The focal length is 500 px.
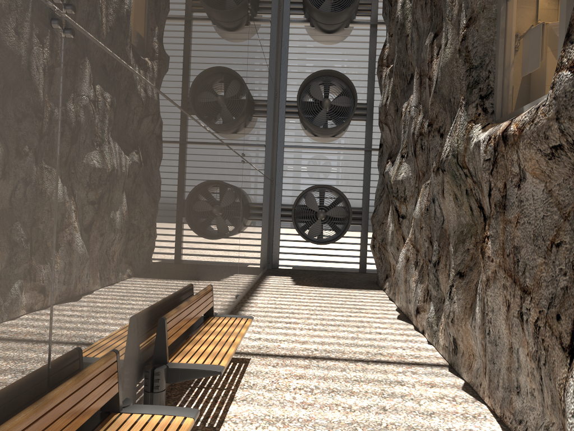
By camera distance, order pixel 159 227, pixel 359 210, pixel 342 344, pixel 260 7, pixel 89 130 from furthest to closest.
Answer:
1. pixel 359 210
2. pixel 260 7
3. pixel 342 344
4. pixel 159 227
5. pixel 89 130

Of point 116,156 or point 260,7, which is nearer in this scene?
point 116,156

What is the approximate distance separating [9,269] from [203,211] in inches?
140

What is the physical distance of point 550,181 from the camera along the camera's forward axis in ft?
11.6

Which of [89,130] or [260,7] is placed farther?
[260,7]

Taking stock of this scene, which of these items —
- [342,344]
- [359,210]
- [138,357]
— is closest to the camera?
[138,357]

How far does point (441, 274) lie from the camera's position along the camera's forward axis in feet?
21.0

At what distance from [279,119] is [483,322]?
11.0 meters

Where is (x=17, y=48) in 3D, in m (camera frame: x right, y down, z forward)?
(-1.10, -0.68, 2.02)

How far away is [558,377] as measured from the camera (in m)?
3.17

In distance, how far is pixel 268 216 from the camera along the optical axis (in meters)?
13.6

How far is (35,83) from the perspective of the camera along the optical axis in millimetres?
2167

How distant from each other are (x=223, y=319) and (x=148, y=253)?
6.37 ft

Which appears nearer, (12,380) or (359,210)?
(12,380)

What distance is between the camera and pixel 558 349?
320cm

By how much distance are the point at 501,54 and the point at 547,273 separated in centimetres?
244

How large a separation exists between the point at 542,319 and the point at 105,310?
9.46 feet

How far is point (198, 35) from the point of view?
5.00m

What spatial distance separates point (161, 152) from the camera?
3974 mm

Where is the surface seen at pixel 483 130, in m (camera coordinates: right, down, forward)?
(1.86, -0.80, 4.70)

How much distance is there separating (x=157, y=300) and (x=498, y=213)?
2.87 metres

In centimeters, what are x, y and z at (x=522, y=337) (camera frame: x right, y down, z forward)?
(176, 91, 371)

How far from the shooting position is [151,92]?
3.67m
